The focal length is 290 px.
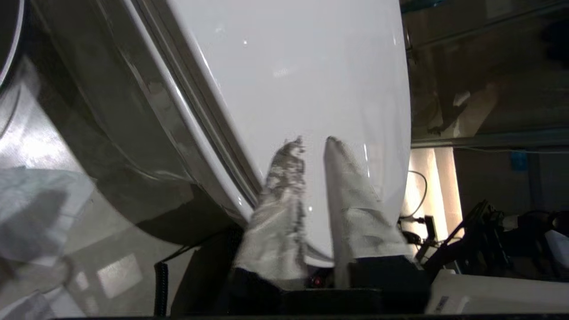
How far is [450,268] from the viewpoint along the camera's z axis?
50.8 centimetres

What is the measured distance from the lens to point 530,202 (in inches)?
38.28

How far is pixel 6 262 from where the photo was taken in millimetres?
473

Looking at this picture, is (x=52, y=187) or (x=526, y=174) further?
(x=526, y=174)

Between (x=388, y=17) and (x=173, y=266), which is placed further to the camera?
(x=173, y=266)

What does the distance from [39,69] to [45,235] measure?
0.30 meters

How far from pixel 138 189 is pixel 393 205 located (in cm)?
51.5

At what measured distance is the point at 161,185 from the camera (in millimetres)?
648

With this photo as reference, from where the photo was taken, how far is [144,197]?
0.62 metres

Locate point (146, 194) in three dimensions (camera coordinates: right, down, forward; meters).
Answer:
(-0.305, 0.065, 0.626)

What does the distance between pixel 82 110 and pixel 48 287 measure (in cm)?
33.1

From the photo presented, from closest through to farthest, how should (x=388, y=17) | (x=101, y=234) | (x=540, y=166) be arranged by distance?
(x=388, y=17) → (x=101, y=234) → (x=540, y=166)

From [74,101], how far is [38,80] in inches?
2.40

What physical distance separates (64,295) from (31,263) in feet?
0.27

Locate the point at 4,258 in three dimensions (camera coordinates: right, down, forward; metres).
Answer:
(-0.464, 0.154, 0.471)

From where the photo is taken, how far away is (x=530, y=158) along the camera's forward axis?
3.137 feet

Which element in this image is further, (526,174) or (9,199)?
(526,174)

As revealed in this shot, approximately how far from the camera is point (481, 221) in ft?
1.95

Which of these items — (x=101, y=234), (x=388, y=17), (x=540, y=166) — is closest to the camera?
(x=388, y=17)

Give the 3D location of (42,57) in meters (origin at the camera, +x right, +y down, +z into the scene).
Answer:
(-0.449, -0.198, 0.524)

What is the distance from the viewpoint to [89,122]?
57.2cm

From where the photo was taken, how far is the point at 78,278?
0.54 metres

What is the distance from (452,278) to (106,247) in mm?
636
